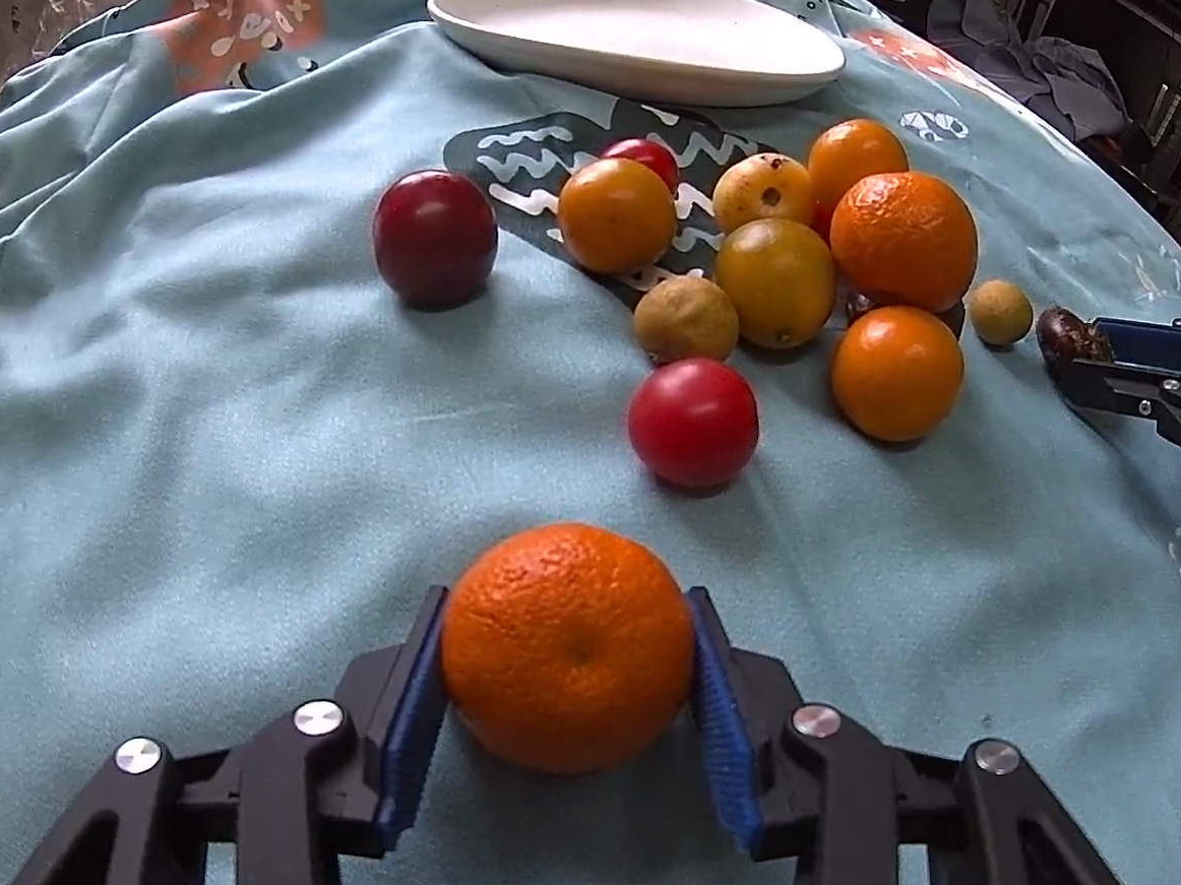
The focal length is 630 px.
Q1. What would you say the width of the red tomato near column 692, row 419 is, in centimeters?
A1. 3.1 centimeters

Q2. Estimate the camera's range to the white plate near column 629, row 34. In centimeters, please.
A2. 34.9 centimeters

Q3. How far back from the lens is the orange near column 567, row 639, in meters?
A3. 0.092 meters

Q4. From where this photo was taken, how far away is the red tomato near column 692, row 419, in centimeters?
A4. 13.7 centimeters

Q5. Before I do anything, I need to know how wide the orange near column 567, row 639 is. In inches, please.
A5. 1.6 inches

